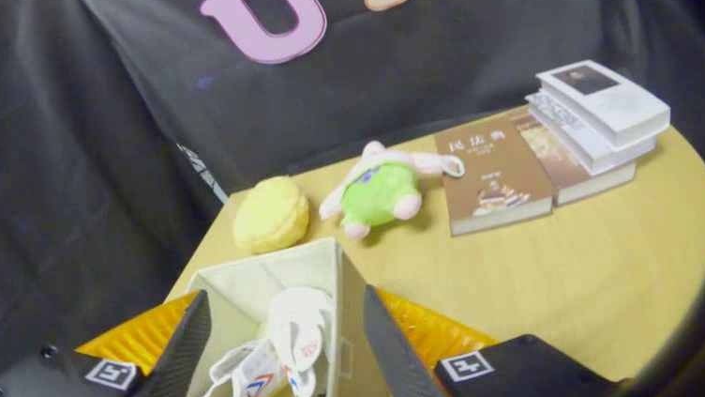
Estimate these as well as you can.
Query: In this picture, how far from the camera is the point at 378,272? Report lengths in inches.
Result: It's about 17.7 in away.
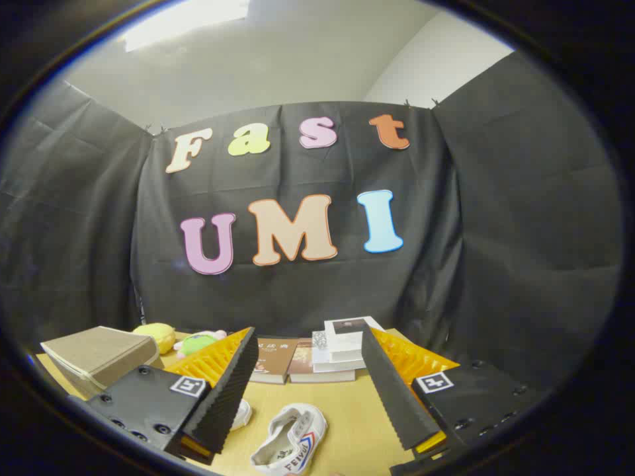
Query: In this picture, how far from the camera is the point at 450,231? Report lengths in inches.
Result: It's about 35.6 in away.
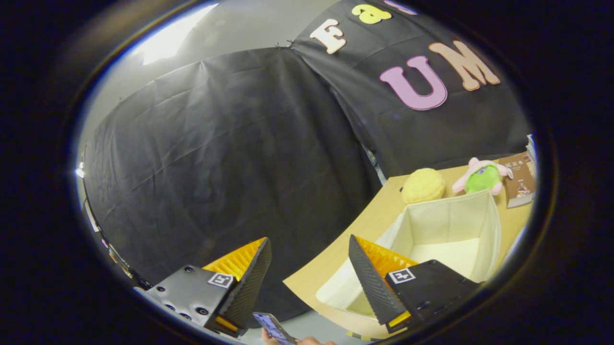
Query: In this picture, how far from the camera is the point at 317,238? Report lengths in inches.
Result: It's about 27.4 in away.
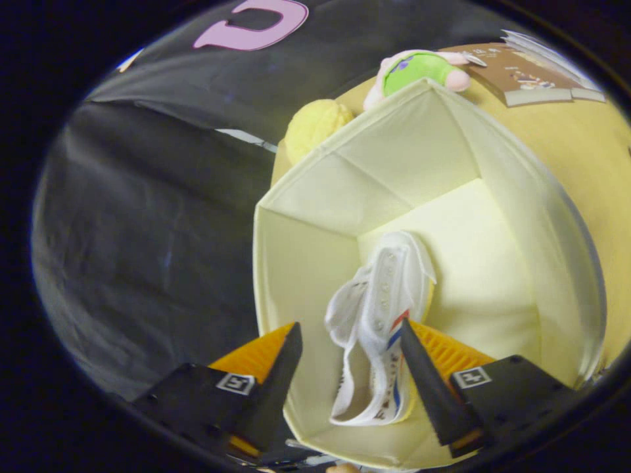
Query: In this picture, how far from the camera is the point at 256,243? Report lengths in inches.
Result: It's about 7.6 in away.
